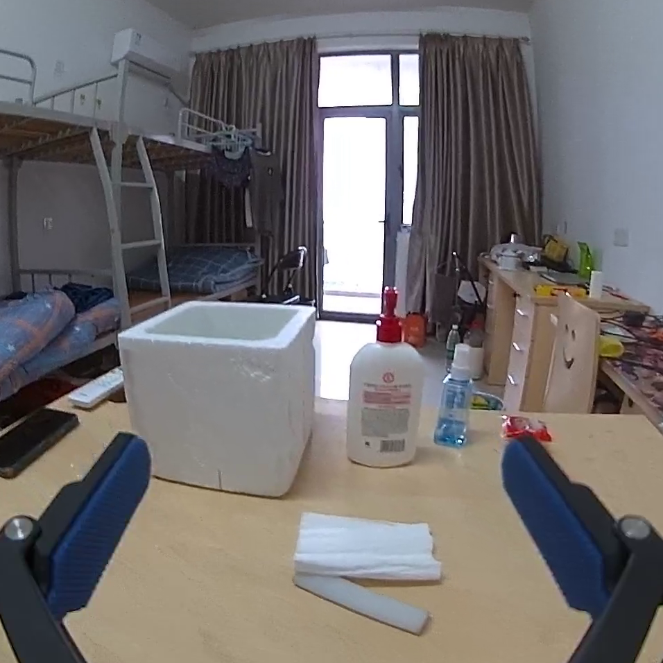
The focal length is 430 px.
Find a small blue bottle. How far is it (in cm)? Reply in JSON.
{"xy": [454, 405], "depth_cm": 49.0}
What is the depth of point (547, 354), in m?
1.572
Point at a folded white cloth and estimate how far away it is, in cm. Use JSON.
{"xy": [366, 547], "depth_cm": 31.6}
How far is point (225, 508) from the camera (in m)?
0.376
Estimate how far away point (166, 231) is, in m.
3.861
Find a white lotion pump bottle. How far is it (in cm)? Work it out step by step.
Position in the image: (383, 398)
Opposite edges: (350, 375), (423, 380)
Apparent size = sqrt((423 - 350)**2 + (380 - 375)**2) = 73 px
True size ~ 7.6 cm
Depth = focal length * true size / apparent size = 430 * 7.6 / 73 = 44.8 cm
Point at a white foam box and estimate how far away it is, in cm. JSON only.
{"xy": [220, 398], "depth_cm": 37.5}
